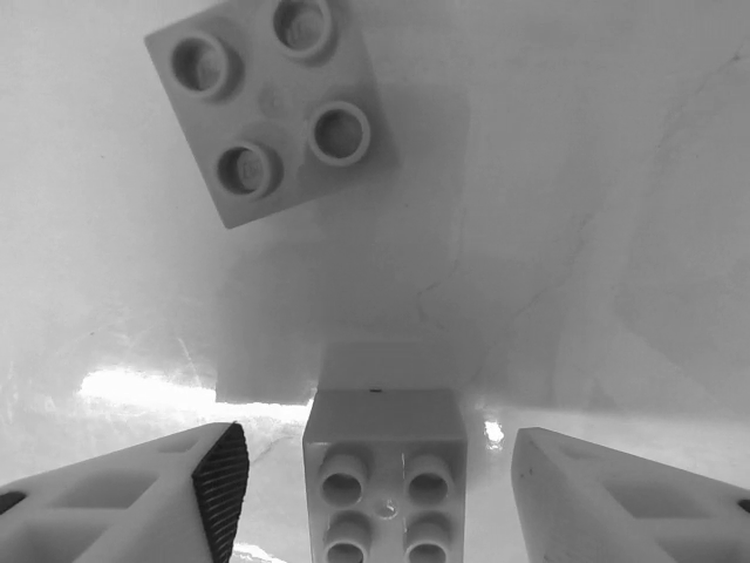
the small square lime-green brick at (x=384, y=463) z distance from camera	0.087 meters.
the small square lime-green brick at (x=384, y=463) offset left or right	Right: 0.001 meters.
